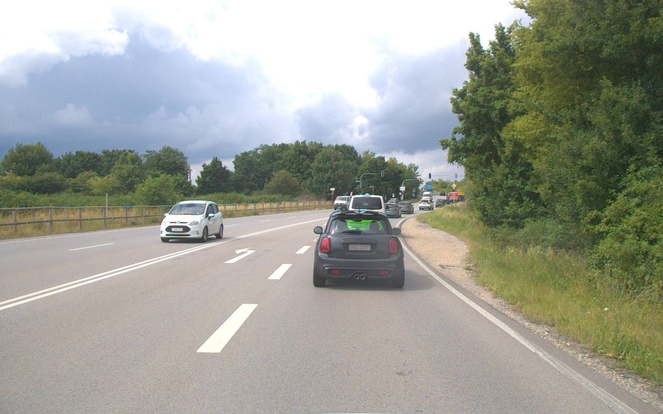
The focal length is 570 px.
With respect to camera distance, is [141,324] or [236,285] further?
[236,285]

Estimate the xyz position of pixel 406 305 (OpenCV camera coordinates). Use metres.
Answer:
(1.17, 1.47, 8.91)

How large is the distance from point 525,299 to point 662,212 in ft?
11.8

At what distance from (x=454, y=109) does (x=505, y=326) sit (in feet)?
64.2

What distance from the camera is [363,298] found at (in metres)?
9.74

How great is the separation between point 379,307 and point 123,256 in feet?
32.7

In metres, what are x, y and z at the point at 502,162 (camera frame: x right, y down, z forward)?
(7.39, -1.81, 24.48)

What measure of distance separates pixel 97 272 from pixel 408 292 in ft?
22.9

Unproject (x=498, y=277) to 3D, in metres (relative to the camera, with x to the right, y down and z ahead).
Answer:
(3.37, 1.35, 11.48)

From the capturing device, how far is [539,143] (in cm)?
1784

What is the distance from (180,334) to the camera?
265 inches

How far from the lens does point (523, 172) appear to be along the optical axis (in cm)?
2340

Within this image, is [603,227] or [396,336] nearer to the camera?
[396,336]

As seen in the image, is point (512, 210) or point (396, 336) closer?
point (396, 336)

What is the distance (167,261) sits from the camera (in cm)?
1504

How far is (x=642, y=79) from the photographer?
1149cm

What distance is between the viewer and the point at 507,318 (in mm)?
7914

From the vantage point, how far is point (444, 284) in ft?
36.8

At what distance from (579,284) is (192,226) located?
50.7 ft

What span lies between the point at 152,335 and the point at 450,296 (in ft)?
16.9

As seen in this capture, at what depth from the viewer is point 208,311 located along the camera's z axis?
8133 mm

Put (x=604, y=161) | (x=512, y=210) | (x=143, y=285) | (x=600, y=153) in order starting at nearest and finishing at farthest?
(x=143, y=285) < (x=600, y=153) < (x=604, y=161) < (x=512, y=210)

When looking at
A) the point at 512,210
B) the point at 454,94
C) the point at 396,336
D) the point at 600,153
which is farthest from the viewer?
the point at 454,94
